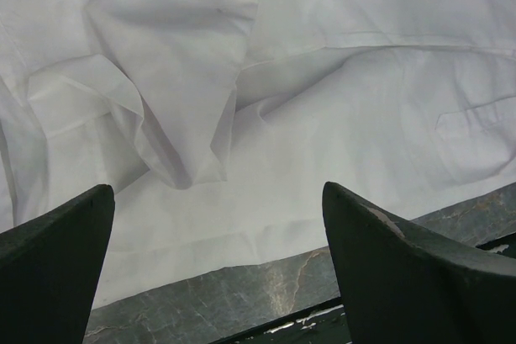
end effector tip to the white cloth at pixel (392, 56) distance ... 11.4 inches
